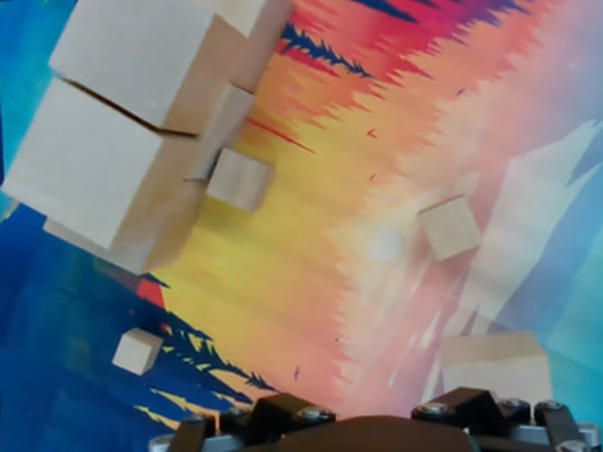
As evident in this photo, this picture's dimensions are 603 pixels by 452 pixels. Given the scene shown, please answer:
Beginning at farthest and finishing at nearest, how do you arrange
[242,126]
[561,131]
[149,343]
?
1. [149,343]
2. [242,126]
3. [561,131]

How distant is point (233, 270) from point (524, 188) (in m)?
0.16

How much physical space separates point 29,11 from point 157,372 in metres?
0.21

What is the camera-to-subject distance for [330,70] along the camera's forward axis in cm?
36.2

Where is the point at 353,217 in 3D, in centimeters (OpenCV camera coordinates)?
(2.8, -0.4, 36.6)

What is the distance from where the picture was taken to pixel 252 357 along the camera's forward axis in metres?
0.39

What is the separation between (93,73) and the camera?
0.29 m

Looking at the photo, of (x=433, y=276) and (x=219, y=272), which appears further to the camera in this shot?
(x=219, y=272)

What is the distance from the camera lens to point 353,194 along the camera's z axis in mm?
365

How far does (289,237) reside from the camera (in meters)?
0.37

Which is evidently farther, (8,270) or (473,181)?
(8,270)

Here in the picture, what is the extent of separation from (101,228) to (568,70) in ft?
0.78

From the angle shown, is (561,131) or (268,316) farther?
(268,316)

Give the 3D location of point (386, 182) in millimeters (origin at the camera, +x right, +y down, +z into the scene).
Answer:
(45, -23, 362)

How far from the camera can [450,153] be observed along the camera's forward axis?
354 mm

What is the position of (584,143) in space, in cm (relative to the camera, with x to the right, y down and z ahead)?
(14.5, -4.3, 34.0)

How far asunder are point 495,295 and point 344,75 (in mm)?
141

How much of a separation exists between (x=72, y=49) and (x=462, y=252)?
206mm

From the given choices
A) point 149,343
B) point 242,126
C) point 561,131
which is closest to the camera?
point 561,131

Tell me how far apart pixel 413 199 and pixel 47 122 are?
0.581 ft

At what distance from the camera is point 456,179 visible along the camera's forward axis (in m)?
0.35

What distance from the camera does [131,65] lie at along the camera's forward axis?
0.29 m

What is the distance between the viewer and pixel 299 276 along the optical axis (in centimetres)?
37.5
